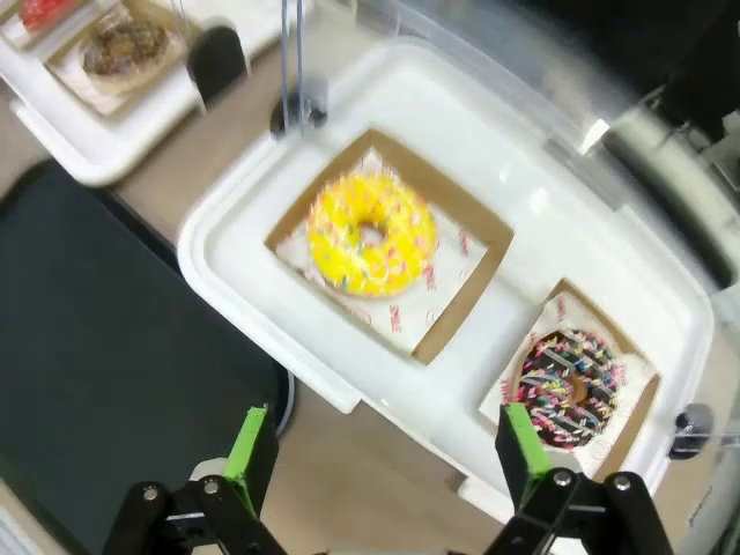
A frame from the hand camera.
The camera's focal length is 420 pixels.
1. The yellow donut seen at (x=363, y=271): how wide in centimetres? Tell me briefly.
Approximately 9 cm.
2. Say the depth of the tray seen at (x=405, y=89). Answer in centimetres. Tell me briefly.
Close to 36 cm.
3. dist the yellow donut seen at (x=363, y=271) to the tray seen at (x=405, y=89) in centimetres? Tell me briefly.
Straight line: 20 cm.
